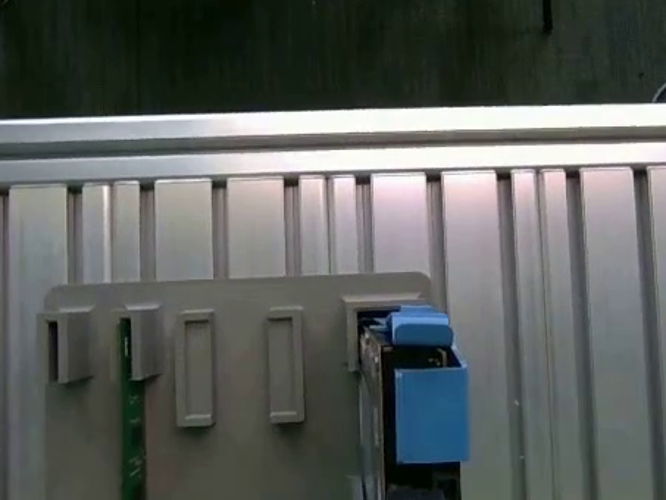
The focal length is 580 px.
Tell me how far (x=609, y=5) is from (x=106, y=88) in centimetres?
102.3

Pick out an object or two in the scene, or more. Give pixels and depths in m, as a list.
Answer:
- dark floor (203, 6): 1.173 m
- disk (422, 396): 0.158 m
- holder (233, 493): 0.305 m

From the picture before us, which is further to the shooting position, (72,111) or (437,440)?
(72,111)

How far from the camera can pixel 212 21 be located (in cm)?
116.9

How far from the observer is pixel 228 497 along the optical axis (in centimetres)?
30.5

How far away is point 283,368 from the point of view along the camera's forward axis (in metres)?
0.302

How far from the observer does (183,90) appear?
115.3 centimetres

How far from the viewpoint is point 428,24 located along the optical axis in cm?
116.1

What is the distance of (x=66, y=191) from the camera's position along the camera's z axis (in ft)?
1.079

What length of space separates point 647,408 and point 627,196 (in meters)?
0.120

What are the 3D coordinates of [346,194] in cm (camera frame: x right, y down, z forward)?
(0.8, -3.0, 32.4)

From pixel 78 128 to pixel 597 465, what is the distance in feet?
1.117

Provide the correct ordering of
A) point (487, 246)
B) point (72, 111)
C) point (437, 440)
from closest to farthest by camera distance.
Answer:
point (437, 440)
point (487, 246)
point (72, 111)

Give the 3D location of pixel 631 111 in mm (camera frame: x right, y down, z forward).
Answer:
(171, -80, 321)

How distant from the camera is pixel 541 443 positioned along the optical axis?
0.310 meters

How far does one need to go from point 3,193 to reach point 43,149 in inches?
1.29

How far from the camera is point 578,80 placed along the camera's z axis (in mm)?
1139

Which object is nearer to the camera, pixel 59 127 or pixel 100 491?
pixel 100 491
